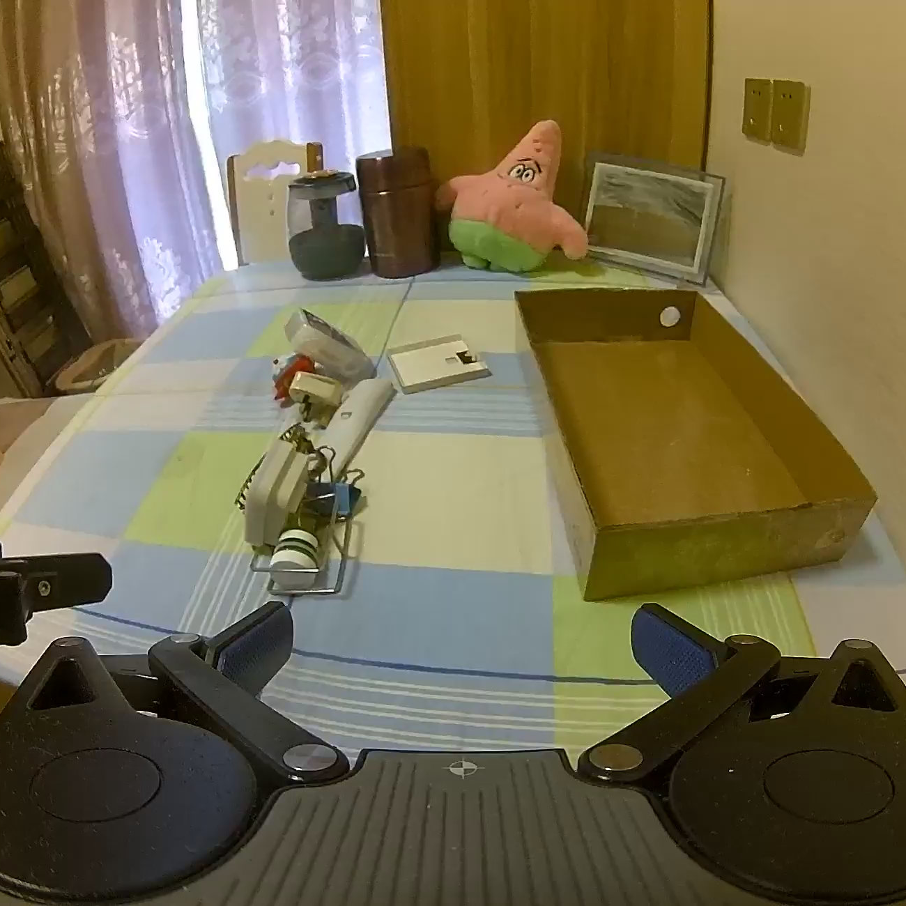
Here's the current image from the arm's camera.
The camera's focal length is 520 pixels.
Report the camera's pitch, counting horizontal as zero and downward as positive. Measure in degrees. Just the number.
40
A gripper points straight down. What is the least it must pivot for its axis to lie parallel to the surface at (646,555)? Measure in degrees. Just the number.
1
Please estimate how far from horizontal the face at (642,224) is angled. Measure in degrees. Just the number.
76
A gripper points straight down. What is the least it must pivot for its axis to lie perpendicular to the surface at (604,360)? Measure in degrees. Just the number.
1
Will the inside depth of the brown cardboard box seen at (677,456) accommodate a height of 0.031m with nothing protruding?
Yes.
